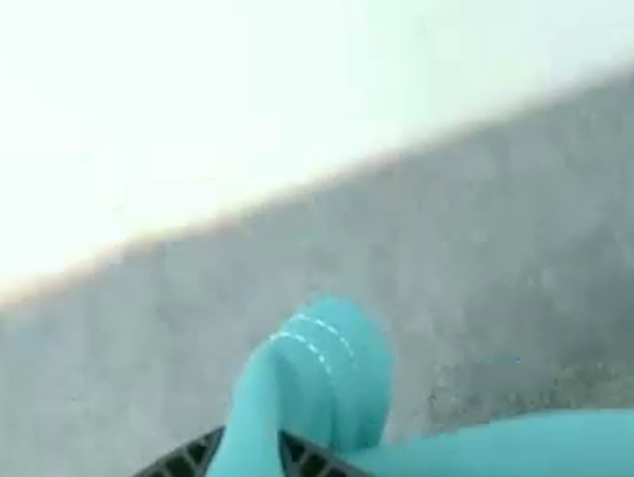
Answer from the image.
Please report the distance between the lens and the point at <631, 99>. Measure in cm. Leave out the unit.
45.3
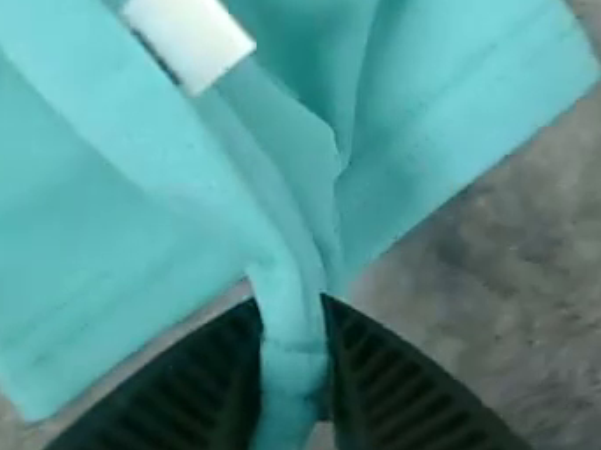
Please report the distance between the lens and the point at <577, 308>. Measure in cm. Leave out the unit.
21.4
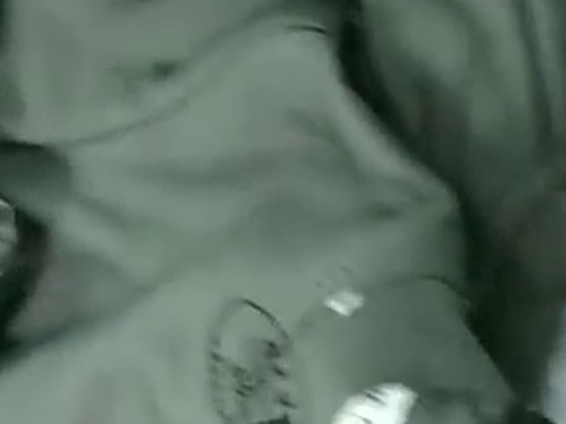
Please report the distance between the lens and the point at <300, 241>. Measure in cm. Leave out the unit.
15.6
